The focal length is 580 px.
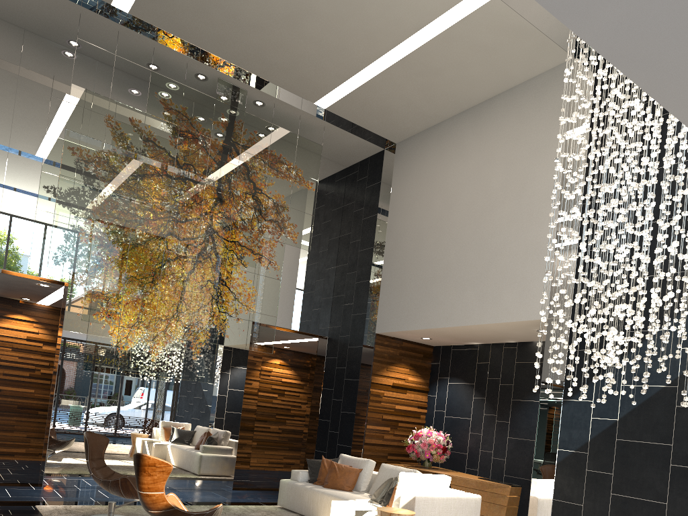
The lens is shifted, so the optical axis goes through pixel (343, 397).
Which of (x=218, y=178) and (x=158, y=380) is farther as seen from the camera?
(x=158, y=380)

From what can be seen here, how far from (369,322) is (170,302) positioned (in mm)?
3248

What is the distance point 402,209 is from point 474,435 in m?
3.75

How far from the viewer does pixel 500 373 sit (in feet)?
29.0

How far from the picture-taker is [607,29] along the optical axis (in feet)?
6.46

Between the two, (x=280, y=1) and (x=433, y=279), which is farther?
(x=433, y=279)

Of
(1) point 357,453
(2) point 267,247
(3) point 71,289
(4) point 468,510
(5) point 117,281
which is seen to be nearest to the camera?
(4) point 468,510

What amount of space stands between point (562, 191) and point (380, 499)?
3.74 metres

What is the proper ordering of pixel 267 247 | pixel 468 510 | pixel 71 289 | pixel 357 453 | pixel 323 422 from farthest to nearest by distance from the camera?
pixel 323 422
pixel 357 453
pixel 267 247
pixel 71 289
pixel 468 510

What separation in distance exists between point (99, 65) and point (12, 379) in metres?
5.34

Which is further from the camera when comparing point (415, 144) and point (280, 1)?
point (415, 144)

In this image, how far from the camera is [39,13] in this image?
282 inches

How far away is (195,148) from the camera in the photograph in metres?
7.96

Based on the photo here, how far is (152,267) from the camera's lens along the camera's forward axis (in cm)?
768

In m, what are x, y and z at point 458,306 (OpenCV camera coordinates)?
(1.57, -1.24, 7.95)

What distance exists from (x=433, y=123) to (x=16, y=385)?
27.1 feet

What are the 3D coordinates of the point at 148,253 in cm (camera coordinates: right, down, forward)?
(-259, -190, 765)

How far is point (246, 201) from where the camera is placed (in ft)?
27.7

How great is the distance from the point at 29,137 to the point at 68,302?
216cm

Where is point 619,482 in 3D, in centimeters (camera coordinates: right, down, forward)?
(279, 87, 587)

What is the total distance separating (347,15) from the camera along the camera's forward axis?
659 cm

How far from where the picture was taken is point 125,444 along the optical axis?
8468mm

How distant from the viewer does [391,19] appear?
658cm
